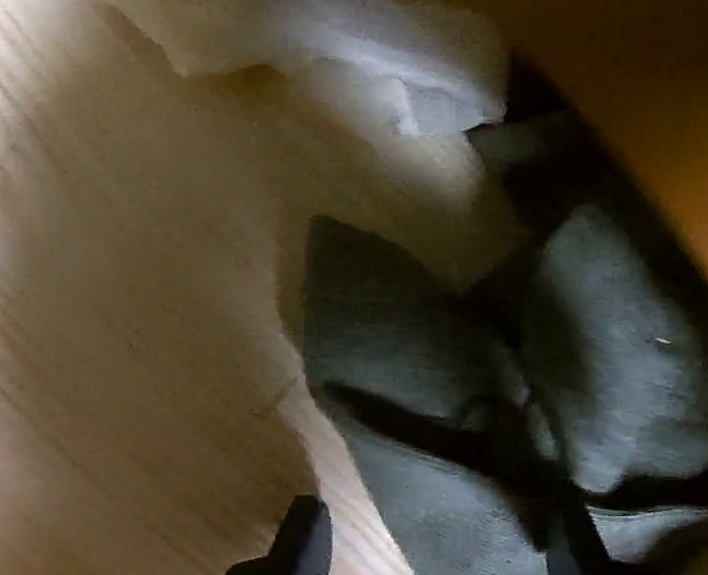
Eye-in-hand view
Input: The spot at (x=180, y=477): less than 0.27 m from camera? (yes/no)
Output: Yes
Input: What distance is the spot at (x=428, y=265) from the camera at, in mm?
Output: 142 mm
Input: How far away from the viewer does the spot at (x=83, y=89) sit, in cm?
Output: 13 cm
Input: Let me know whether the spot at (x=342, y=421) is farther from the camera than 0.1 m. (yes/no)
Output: Yes
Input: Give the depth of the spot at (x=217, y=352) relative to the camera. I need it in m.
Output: 0.13 m
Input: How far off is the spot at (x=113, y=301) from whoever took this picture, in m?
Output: 0.13 m
